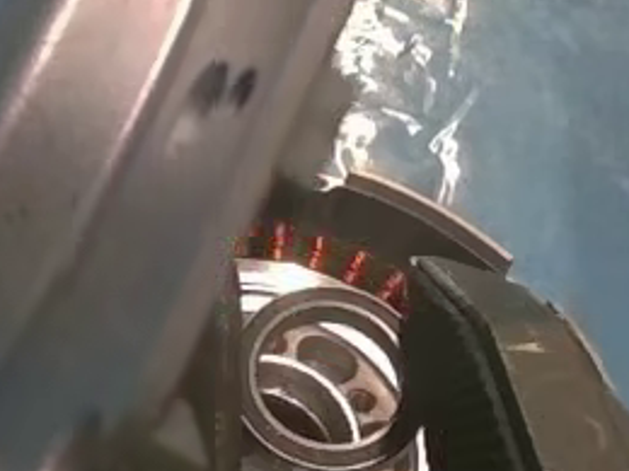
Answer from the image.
> What distance separates the point at 351,211 from the point at 429,435 in centimeters? Number only.
4.6
> What distance separates the point at 400,42 from the point at 247,315 in centimeters? Number only.
12.8
> What distance separates the point at 489,274 from the point at 511,225 in centimeters? Number only.
10.1
> Report the depth value at the point at 489,274. (Unit: centimeters) Number only.
9.3
> What's the camera's distance to the point at 400,42 in centimeters? Number only.
23.1
> Identify the one closer to the camera: the point at 511,225 or the point at 351,211.
point at 351,211
> What's the distance from my viewpoint to the point at 429,435 in centimeters? Number only.
9.1
